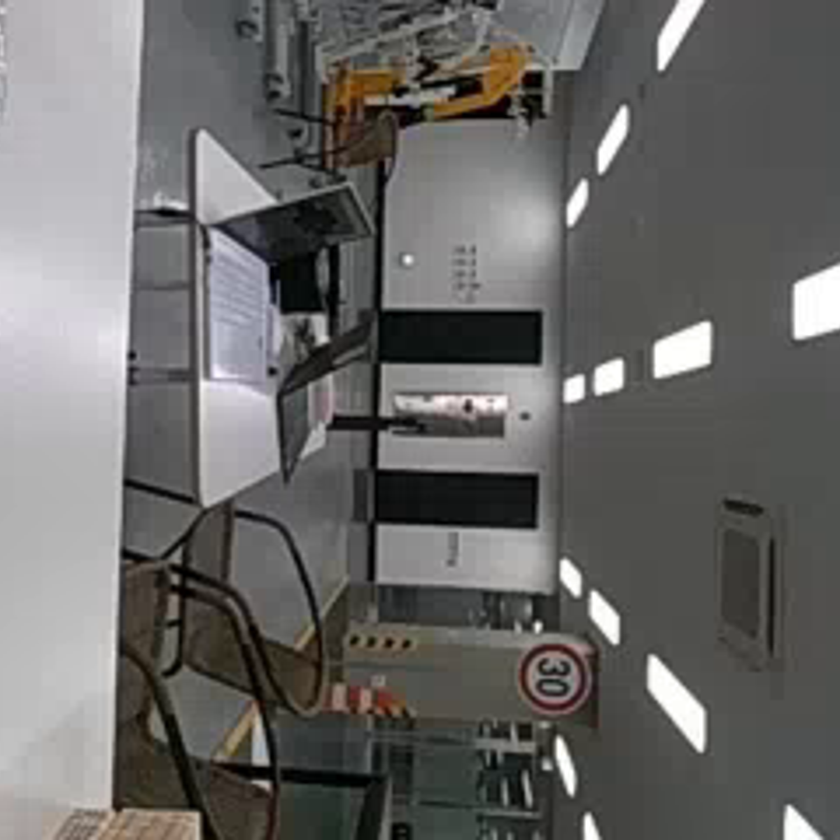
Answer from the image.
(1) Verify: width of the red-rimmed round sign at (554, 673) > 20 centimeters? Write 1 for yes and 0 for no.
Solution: 1
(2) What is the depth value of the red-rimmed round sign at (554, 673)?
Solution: The camera is 4.628 meters from the red-rimmed round sign at (554, 673).
